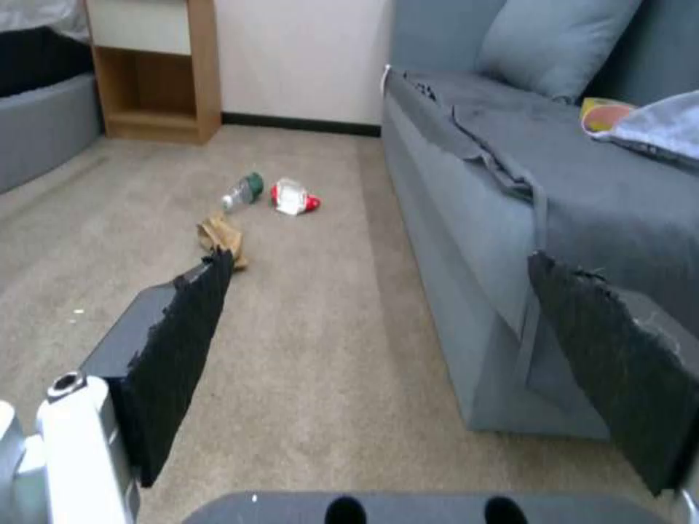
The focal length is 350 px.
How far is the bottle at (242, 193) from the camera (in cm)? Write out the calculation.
True size: about 15.2 cm
Opposite edges: (224, 211), (261, 177)
Size in the image = sqrt((261 - 224)^2 + (211 - 177)^2) = 50 px
Depth = focal length * true size / size in the image = 350 * 15.2 / 50 = 106.4 cm
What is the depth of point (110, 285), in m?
0.776
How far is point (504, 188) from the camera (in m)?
0.471
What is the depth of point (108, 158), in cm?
132.2
